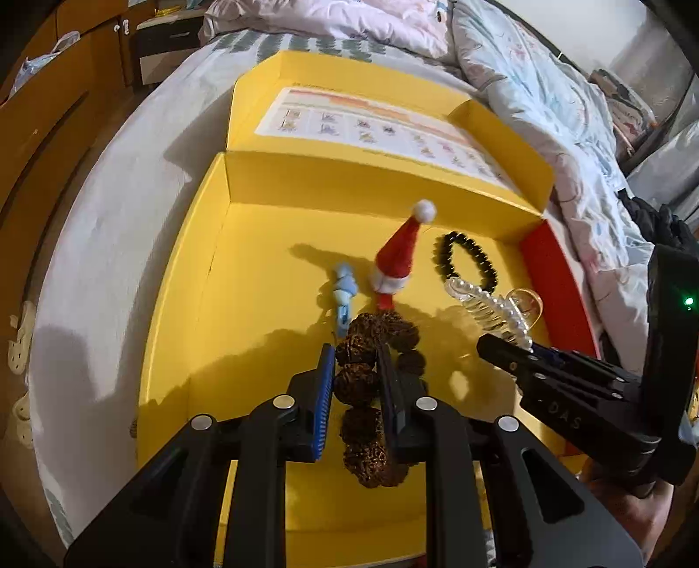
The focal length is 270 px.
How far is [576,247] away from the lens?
12.52 inches

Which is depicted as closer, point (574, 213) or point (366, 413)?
point (366, 413)

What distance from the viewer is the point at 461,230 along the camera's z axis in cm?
25.5

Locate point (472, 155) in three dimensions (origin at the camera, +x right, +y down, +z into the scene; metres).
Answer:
(0.145, -0.154, 0.273)

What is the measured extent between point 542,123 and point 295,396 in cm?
67.3

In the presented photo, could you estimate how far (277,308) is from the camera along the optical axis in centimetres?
17.7

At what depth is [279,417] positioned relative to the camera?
0.229 feet

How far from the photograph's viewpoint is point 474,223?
0.813 feet

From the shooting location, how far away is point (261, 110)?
21.5cm

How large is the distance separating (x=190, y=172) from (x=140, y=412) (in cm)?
19.9

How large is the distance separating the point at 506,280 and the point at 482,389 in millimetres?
120

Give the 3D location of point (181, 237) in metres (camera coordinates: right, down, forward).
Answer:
(-0.095, -0.027, 0.128)

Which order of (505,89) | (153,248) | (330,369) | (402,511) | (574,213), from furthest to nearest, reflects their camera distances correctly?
(505,89)
(574,213)
(153,248)
(402,511)
(330,369)

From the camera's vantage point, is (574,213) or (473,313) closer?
(473,313)

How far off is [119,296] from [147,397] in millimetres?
102

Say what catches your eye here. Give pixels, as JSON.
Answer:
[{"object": "brown seed bracelet", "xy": [362, 385]}, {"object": "bed", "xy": [109, 244]}]

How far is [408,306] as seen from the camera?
0.652 ft

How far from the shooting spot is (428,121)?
312 millimetres
